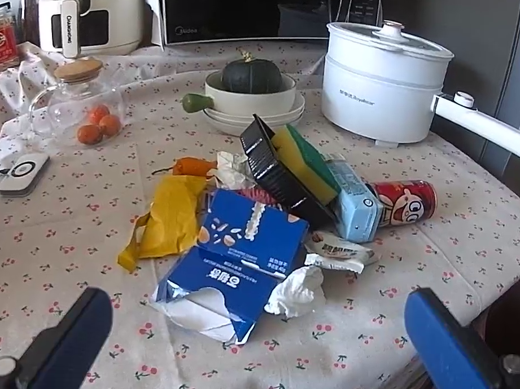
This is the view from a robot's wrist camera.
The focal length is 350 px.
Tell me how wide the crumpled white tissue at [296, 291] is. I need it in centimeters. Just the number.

3.6

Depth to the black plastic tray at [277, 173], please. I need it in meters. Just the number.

0.327

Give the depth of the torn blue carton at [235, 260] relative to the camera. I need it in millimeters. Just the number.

312

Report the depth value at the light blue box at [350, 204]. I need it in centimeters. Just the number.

34.6

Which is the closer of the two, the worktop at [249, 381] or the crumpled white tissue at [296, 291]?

worktop

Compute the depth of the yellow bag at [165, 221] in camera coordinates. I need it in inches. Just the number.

14.0

